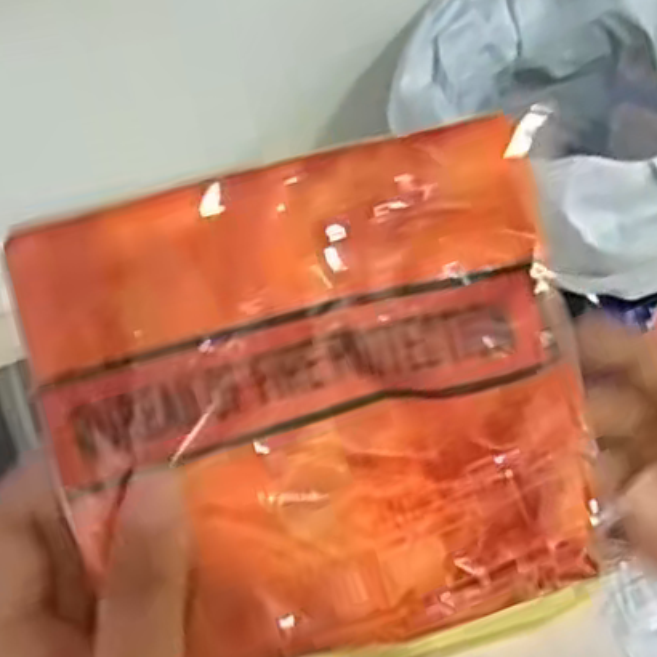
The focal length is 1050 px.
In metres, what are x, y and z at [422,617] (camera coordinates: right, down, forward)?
(0.023, 0.071, 0.259)

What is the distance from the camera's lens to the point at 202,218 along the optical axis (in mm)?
252

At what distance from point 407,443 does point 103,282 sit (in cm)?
8.1

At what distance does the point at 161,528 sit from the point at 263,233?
0.07 meters

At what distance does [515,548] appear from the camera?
24.6cm

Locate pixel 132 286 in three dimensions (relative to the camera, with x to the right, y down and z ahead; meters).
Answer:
(-0.045, -0.010, 0.252)

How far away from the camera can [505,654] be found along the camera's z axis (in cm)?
69.8

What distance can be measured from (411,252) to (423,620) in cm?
9.1

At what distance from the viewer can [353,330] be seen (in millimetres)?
249

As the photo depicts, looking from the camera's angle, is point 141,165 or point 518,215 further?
point 141,165

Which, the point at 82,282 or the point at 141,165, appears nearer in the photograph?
the point at 82,282

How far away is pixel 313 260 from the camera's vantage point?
0.815 feet

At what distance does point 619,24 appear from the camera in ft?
2.72

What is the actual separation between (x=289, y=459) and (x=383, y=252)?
5.4cm

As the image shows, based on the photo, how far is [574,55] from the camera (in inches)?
33.86

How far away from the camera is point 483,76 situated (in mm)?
828

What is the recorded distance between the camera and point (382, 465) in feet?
0.83

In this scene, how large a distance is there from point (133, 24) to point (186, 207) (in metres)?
0.56

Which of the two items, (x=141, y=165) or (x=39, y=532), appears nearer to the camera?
(x=39, y=532)

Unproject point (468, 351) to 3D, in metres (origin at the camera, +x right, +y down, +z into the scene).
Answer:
(0.033, 0.005, 0.244)

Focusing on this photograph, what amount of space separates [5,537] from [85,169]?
57.4cm
